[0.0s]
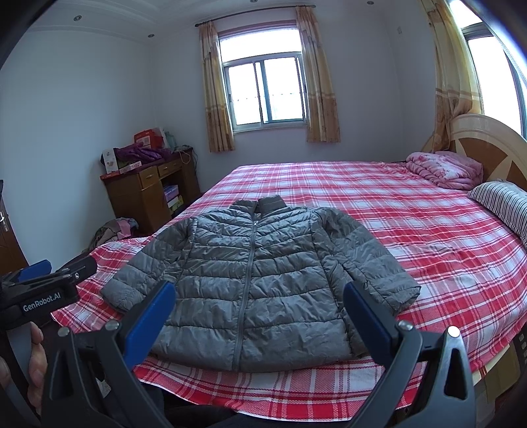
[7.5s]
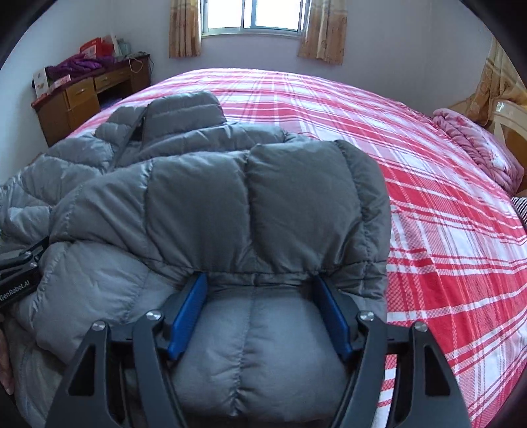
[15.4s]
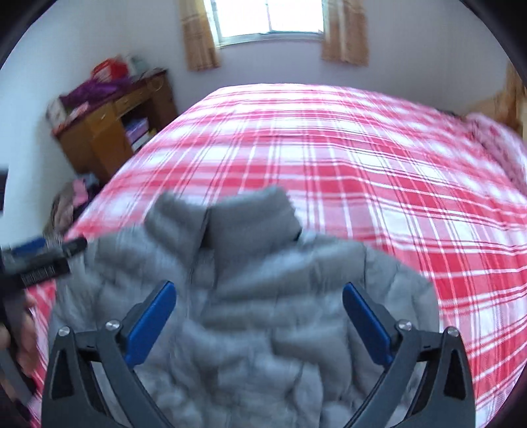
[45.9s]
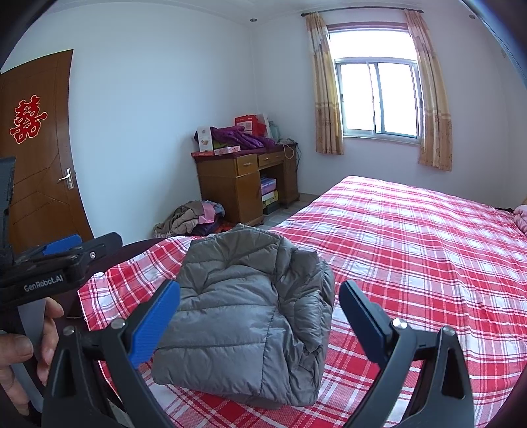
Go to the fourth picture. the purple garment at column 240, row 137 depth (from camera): 1.7m
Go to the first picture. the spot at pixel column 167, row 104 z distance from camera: 2.2m
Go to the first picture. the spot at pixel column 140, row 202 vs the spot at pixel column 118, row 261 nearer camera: The spot at pixel column 118, row 261
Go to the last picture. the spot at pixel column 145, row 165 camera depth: 1.6m
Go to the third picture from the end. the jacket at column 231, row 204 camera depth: 0.1m
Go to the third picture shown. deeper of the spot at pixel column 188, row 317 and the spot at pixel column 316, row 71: The spot at pixel column 316, row 71
